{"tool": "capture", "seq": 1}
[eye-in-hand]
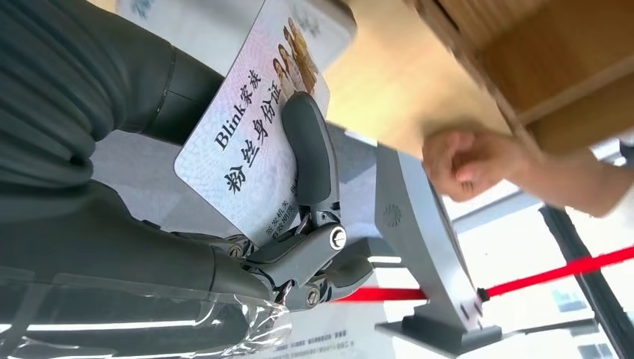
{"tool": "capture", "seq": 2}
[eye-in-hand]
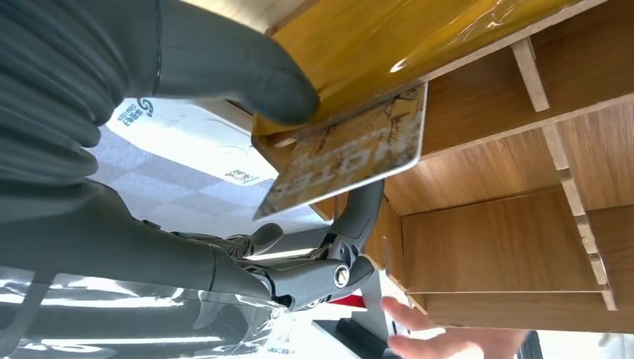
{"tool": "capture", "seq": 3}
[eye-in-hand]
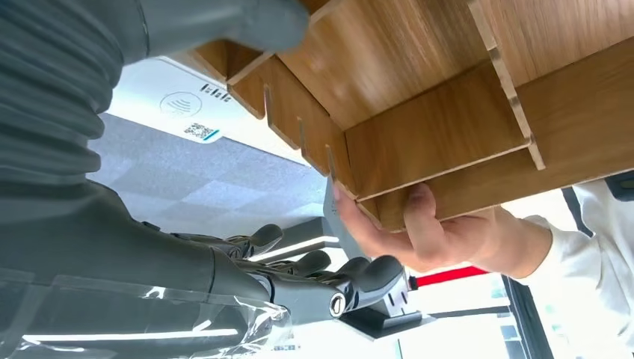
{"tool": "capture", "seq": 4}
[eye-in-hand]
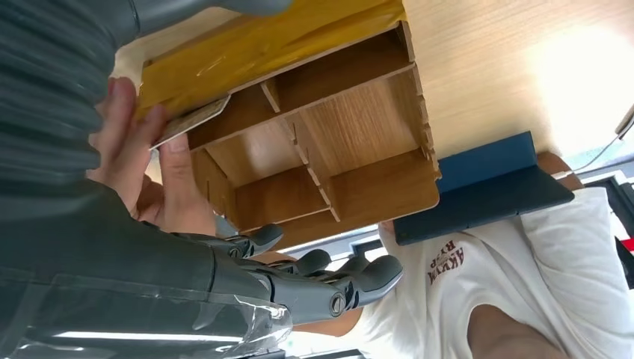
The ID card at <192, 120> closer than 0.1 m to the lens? No
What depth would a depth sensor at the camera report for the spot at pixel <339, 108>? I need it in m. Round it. Maybe 0.29 m.
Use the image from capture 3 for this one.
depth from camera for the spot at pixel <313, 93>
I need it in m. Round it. About 0.22 m.
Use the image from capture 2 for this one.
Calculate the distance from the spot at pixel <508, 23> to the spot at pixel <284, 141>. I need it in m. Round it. It's about 0.09 m.
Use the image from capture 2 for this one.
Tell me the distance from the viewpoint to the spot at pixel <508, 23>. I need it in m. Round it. 0.08 m, roughly.
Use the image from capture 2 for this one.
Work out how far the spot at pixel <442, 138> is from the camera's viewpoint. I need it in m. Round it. About 0.12 m.
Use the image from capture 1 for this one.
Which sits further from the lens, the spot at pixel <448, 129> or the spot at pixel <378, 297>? The spot at pixel <378, 297> lies farther out.
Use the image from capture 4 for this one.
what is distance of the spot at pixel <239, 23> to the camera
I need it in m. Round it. Its depth is about 0.25 m.
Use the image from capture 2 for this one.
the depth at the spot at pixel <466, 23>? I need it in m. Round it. Estimated at 0.09 m.
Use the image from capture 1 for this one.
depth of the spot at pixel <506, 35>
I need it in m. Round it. Estimated at 0.18 m.
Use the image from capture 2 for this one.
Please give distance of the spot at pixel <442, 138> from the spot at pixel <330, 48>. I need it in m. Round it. The distance is about 0.06 m.
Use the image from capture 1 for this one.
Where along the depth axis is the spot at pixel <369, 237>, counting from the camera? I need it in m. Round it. 3.21 m.
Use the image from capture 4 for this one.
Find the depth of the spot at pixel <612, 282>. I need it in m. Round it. The depth is 0.52 m.
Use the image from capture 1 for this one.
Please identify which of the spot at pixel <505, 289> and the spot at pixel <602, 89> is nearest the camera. Pretty sure it's the spot at pixel <602, 89>.
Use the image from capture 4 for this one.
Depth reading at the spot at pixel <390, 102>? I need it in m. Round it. The depth is 0.29 m.
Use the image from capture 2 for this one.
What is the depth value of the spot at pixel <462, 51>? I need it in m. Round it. Roughly 0.09 m from the viewpoint.
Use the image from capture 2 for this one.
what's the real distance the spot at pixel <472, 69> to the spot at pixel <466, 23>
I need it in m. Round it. My estimate is 0.03 m.
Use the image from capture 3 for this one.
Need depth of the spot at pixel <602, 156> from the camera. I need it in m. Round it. Approximately 0.16 m.
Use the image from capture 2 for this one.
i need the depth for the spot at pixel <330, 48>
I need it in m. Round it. It's 0.13 m away.
